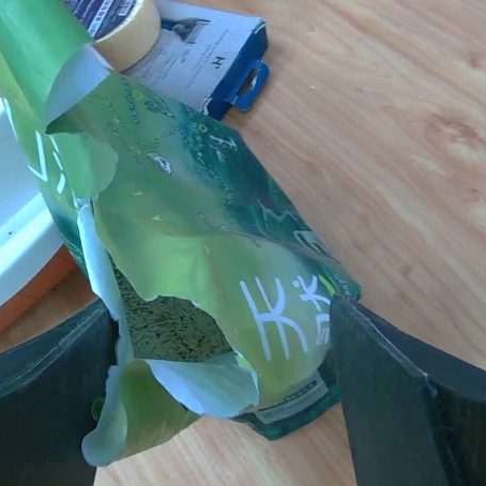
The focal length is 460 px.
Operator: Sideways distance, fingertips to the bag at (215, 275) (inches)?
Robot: Right by 0.1 inches
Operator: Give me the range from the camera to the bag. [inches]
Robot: About 5.6 inches
